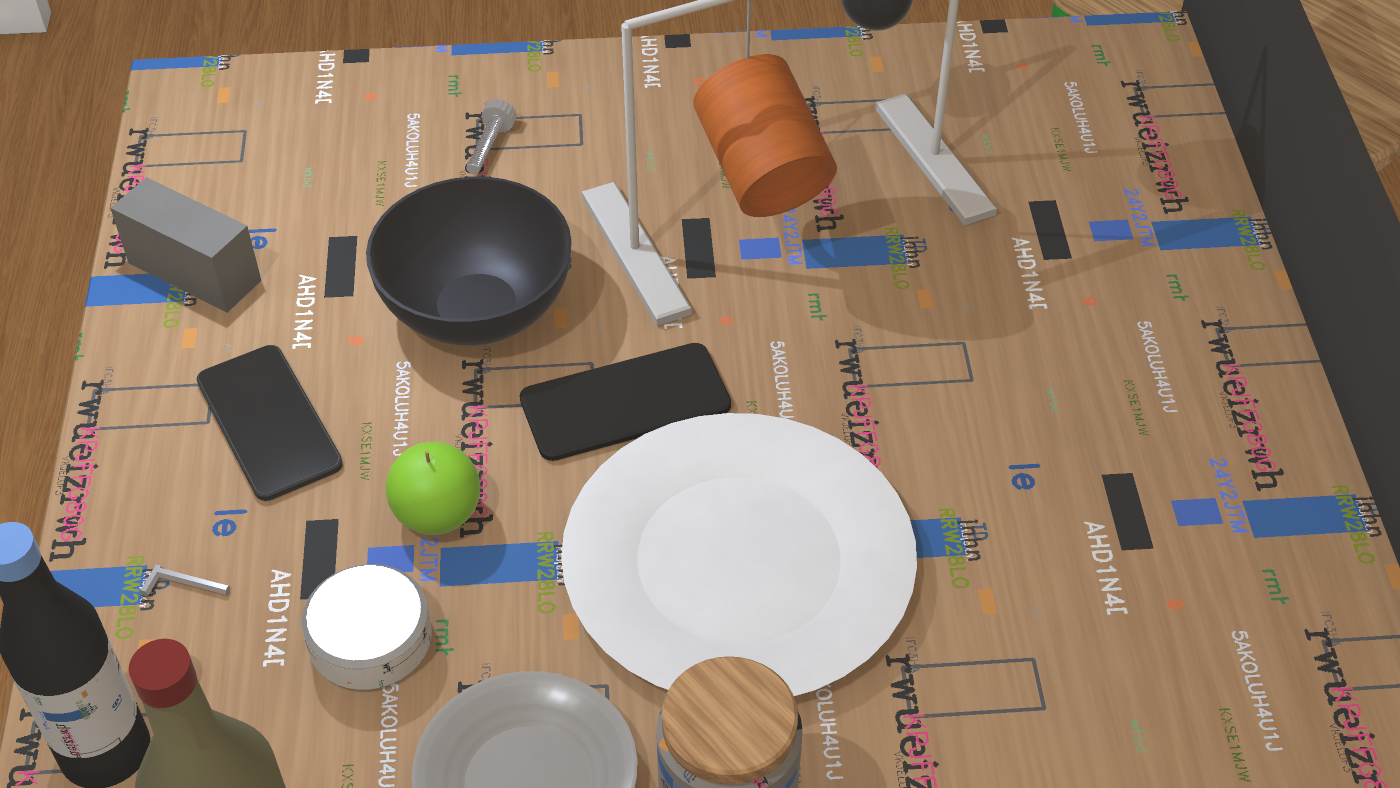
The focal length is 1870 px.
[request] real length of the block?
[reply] 0.13m
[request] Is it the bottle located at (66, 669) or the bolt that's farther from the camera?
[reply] the bolt
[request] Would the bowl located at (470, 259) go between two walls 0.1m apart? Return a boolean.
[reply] false
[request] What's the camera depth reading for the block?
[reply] 1.46m
